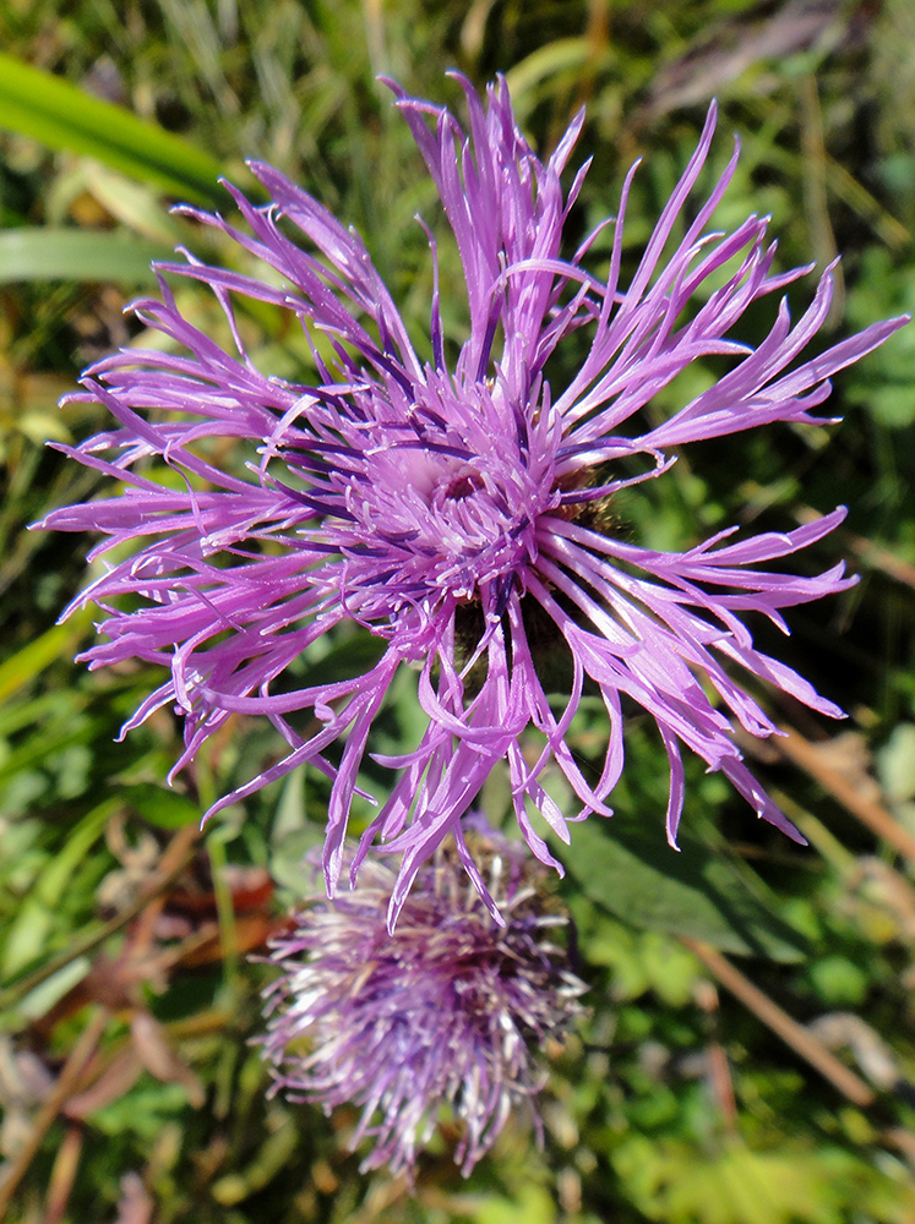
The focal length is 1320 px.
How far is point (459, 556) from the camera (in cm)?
7.9
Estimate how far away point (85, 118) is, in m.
0.112
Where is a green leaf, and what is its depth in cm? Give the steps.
Location: (676, 889)
Opposite edges: (573, 842), (806, 947)
Size in pixels = √((806 − 573)² + (947 − 842)²) = 256 px
Real size ≈ 1.7 cm
Depth = focal length × real size ÷ size in pixels = 1320 × 1.7 ÷ 256 = 8.8 cm
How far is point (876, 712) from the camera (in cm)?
13.0
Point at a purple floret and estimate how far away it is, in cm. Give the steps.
Location: (423, 1004)
Opposite edges: (293, 1099), (548, 899)
Size in pixels = √((548 − 293)² + (1099 − 899)²) = 324 px
Real size ≈ 2.4 cm
Depth = focal length × real size ÷ size in pixels = 1320 × 2.4 ÷ 324 = 9.8 cm
